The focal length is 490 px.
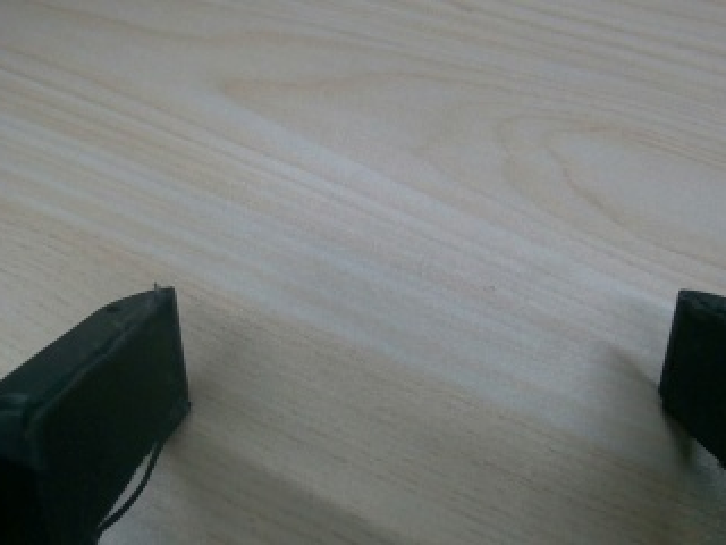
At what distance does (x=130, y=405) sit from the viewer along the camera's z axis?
0.068m

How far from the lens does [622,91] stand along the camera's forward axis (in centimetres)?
13.4

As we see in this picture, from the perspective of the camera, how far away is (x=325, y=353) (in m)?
0.103

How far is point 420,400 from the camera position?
9.7cm

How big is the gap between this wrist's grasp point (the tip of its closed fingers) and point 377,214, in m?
0.023

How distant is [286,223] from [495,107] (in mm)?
65

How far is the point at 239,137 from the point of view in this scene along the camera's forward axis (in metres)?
0.129

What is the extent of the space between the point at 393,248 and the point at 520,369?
38mm

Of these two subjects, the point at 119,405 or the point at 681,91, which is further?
the point at 681,91

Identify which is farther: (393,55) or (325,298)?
(393,55)

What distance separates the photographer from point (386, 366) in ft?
0.330

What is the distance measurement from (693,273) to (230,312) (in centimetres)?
10.3

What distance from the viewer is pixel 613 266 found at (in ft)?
0.359

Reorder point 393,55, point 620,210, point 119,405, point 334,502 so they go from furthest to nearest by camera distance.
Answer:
point 393,55 > point 620,210 > point 334,502 > point 119,405

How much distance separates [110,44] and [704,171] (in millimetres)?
168

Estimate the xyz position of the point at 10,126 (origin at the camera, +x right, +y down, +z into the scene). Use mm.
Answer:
(-94, -39, 134)

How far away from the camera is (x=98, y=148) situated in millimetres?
129

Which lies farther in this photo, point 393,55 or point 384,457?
point 393,55

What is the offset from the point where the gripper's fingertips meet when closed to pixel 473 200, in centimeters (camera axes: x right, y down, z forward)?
(1.4, -2.4, 0.6)

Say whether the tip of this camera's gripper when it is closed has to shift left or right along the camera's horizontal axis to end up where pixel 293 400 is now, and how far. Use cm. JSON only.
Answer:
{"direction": "left", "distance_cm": 2.6}

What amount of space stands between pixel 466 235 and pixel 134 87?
10.0 cm

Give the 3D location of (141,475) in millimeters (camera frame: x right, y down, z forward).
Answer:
(-41, 38, 92)

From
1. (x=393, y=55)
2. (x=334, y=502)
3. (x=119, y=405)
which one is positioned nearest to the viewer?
(x=119, y=405)

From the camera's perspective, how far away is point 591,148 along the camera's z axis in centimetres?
12.5

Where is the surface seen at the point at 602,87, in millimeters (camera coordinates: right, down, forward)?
(67, -52, 135)

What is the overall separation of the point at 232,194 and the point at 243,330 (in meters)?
0.036

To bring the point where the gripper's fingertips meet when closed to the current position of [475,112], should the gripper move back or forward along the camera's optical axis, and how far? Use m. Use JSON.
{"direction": "forward", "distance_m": 0.019}
